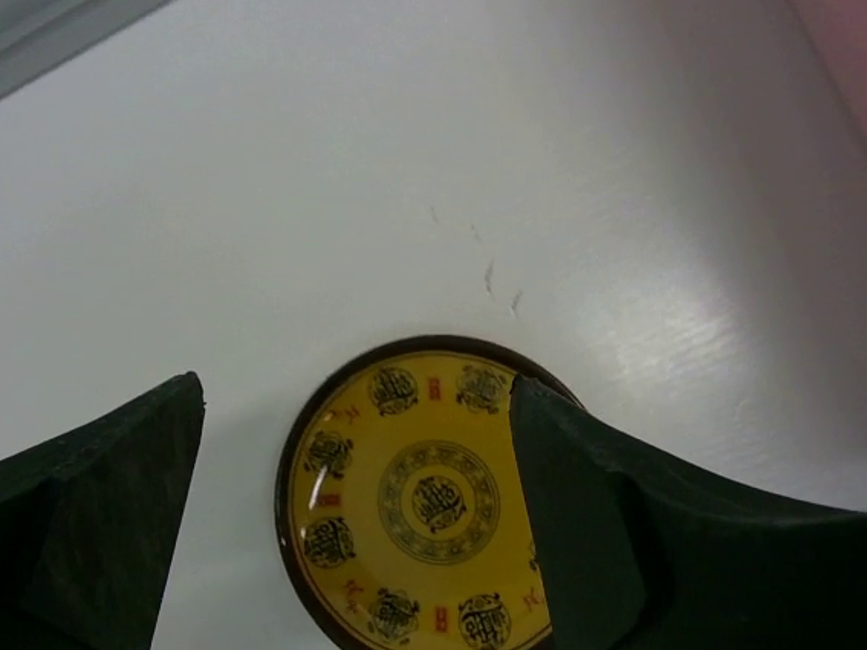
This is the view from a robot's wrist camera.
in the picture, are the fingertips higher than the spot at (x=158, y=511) Yes
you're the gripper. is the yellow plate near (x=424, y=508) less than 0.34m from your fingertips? Yes
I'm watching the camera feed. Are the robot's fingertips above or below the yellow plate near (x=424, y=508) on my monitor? Above
